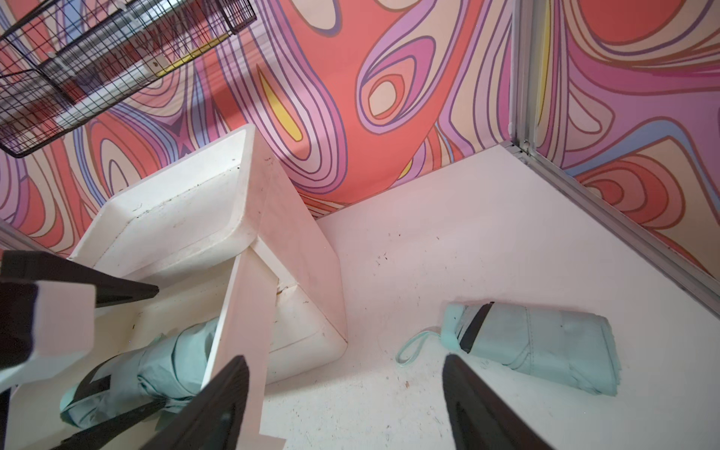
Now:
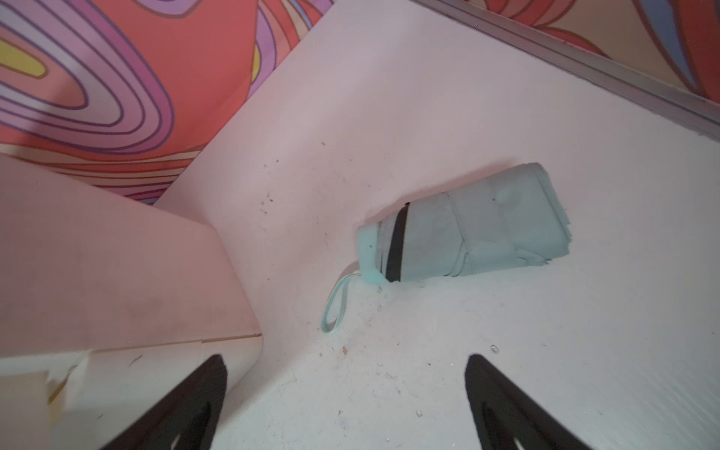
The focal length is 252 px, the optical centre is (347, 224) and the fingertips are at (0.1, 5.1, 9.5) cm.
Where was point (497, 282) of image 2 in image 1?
[550, 394]
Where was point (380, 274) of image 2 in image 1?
[456, 339]
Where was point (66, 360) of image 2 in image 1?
[290, 281]
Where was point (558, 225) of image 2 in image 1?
[610, 368]
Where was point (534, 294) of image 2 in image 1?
[581, 418]
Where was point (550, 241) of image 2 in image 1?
[601, 376]
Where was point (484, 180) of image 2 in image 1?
[557, 311]
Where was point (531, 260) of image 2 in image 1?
[582, 383]
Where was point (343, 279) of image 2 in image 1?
[423, 332]
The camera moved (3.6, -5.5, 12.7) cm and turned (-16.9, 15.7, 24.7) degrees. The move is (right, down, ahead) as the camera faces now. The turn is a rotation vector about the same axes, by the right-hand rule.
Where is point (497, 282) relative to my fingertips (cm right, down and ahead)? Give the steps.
Match in image 1: (550, 394)
Lens distortion: small, but non-square pixels can throw off triangulation
Estimated depth ≈ 21.2 cm
Right of the camera ≈ 12.6 cm
Down from the camera ≈ 4.6 cm
From the fingertips = (right, down, depth) - fingertips = (12.6, 4.6, 21.2) - (0.1, 5.1, 9.5) = (12.5, -0.5, 11.7) cm
Is that point where the fingertips would close? no
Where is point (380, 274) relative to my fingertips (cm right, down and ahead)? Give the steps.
Match in image 1: (456, 339)
Lens distortion: small, but non-square pixels can throw off triangulation
Estimated depth ≈ 23.2 cm
Right of the camera ≈ 3.0 cm
Down from the camera ≈ 4.3 cm
From the fingertips = (right, down, depth) - fingertips = (3.0, 4.3, 23.2) - (0.1, 5.1, 9.5) = (2.9, -0.8, 13.7) cm
Is that point where the fingertips would close? no
